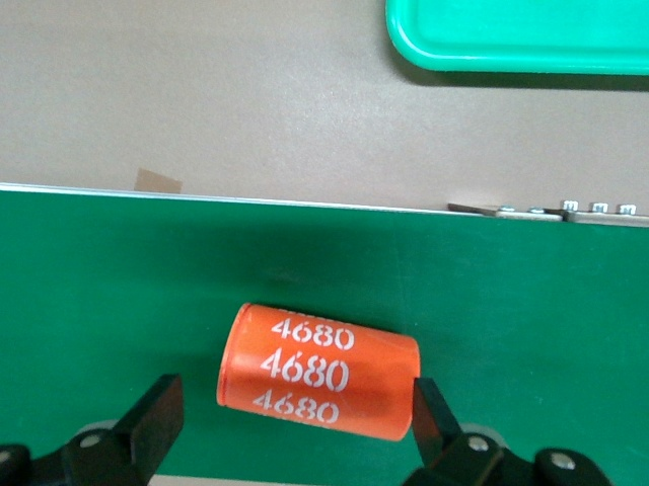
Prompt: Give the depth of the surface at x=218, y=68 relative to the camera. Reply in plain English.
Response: The surface at x=218, y=68 is at a depth of 24.1 centimeters.

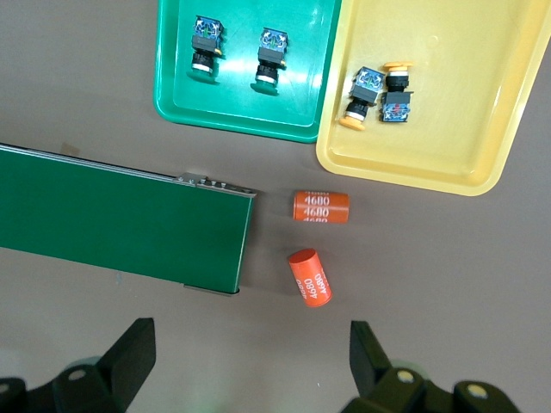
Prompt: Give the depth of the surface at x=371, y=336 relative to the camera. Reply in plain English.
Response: The surface at x=371, y=336 is at a depth of 13.2 centimeters.

